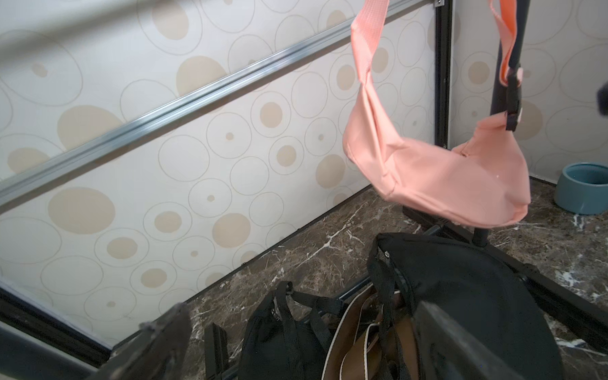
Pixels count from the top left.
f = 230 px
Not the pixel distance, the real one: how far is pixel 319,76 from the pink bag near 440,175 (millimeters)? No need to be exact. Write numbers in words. four hundred forty millimetres
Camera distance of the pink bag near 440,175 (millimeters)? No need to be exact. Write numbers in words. two hundred twenty-five millimetres
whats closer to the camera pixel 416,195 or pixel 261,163 pixel 416,195
